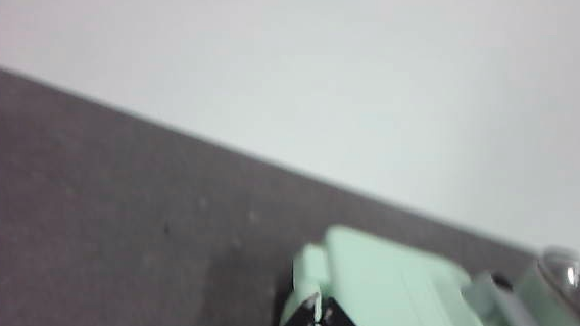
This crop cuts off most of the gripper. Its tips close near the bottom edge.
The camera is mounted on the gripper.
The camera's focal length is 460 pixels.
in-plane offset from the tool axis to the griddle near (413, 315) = right by 3.0 inches; down by 5.8 inches
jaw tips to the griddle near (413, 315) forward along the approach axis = 8.6 inches
